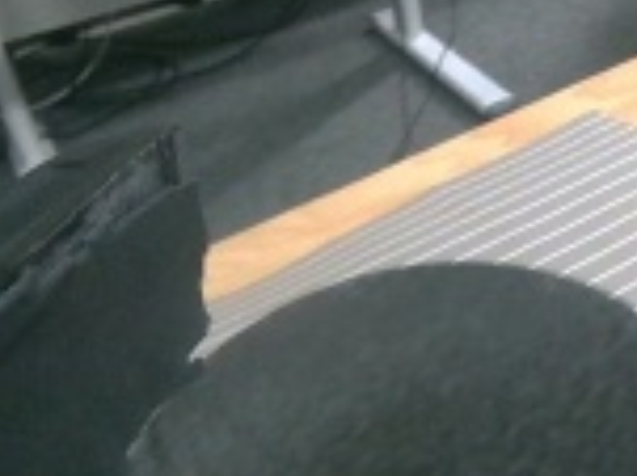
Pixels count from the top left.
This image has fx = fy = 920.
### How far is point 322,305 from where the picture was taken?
Its depth is about 38.9 cm.

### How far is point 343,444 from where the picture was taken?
Its depth is about 34.7 cm.

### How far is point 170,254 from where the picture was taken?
Its depth is about 9.3 cm.

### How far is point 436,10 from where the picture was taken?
Its depth is about 207.1 cm.

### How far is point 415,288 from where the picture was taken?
Its depth is about 38.6 cm.

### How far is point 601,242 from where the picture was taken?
Its depth is about 41.8 cm.

